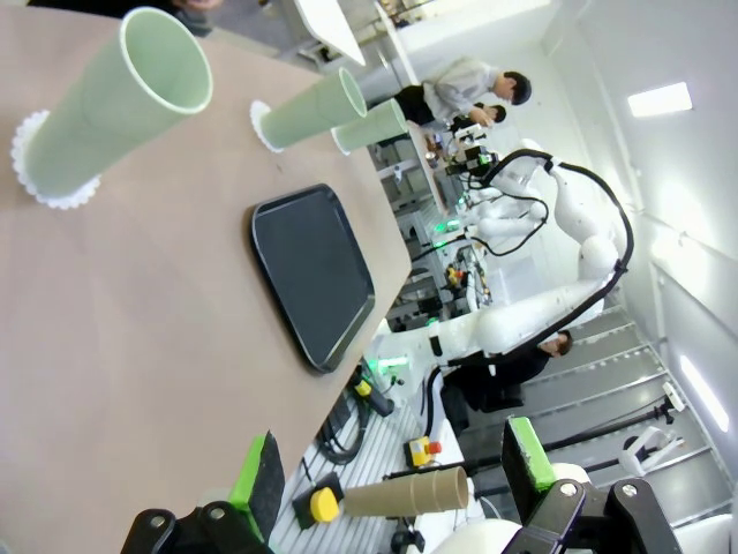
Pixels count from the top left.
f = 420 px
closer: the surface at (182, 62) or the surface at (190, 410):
The surface at (182, 62)
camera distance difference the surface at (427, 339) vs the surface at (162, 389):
754 mm
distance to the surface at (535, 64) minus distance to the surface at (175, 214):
4099 mm
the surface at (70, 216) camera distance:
290 mm
